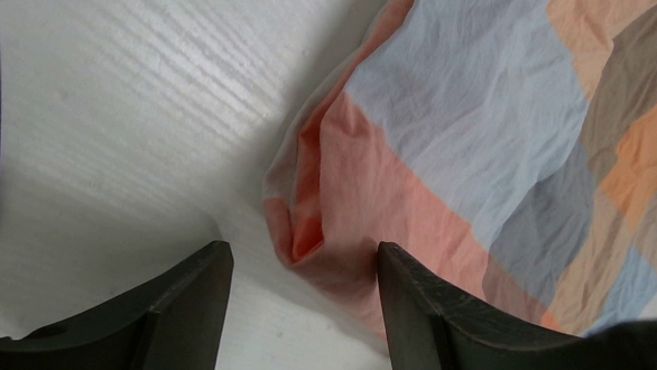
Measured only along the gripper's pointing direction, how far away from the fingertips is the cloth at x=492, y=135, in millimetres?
About 77 millimetres.

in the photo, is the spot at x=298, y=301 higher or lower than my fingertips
In the photo, the spot at x=298, y=301 appears lower than the fingertips.

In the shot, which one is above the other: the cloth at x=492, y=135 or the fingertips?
The cloth at x=492, y=135 appears above the fingertips in the shot.

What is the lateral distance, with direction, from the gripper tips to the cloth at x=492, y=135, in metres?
Roughly 0.090 metres right.

